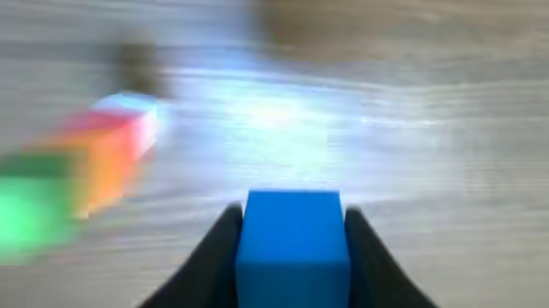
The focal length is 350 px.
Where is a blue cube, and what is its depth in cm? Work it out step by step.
Position in the image: (291, 256)
Opposite edges: (239, 249), (346, 249)
Span in pixels = 346 - 239 = 107 px
Actual span ~ 2.4 cm
Distance = focal length * actual span / span in pixels = 350 * 2.4 / 107 = 7.9 cm
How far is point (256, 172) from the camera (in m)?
0.214
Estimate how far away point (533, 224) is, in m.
0.225
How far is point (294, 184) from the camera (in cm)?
21.7
